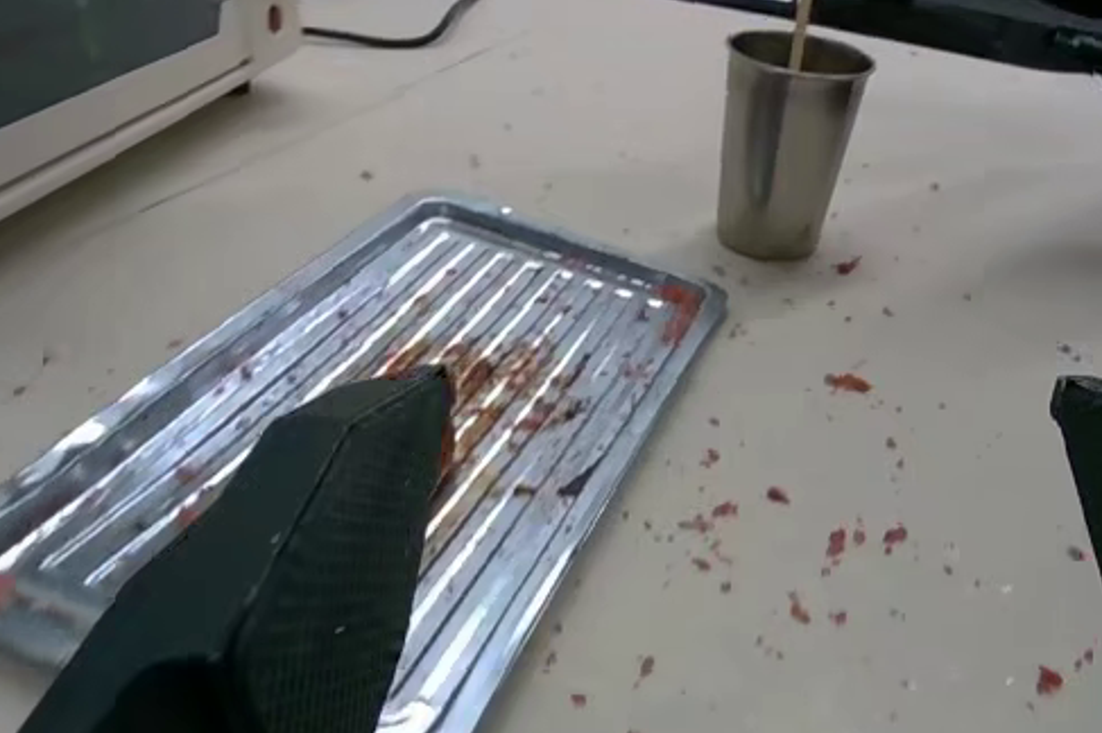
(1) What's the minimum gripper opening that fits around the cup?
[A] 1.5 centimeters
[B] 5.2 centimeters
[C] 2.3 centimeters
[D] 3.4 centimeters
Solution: B
